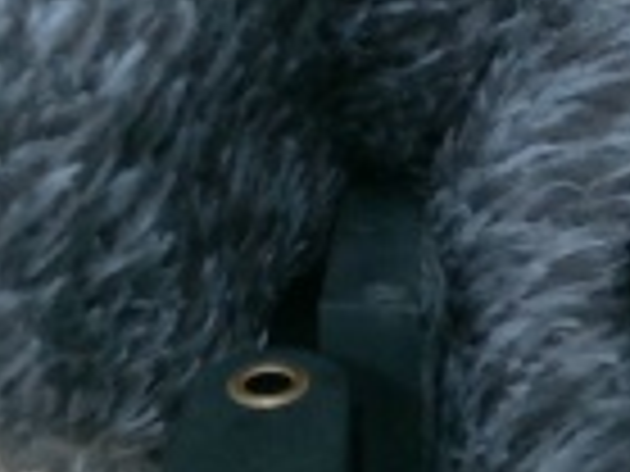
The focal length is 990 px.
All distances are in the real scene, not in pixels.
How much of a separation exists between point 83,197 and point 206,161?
11 millimetres

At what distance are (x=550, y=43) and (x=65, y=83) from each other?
0.140ft

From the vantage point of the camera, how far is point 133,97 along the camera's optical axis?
79 millimetres

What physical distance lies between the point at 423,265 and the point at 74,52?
0.107ft

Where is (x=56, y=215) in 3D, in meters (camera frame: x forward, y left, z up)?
(0.082, 0.021, 0.002)

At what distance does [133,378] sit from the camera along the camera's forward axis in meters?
0.095

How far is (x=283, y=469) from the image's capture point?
0.212 feet

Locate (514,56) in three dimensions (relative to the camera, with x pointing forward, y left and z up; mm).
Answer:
(90, -19, 17)

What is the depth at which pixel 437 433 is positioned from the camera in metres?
0.083

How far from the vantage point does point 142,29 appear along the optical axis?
0.077 meters

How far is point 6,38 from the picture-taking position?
7.6 cm

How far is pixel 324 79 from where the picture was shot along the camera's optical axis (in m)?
0.093

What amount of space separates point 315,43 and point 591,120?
0.026 metres

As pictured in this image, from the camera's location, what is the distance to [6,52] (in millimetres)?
76

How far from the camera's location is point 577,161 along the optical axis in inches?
3.38

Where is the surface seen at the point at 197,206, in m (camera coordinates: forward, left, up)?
(0.089, 0.010, 0.003)

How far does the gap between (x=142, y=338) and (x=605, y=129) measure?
0.151 feet
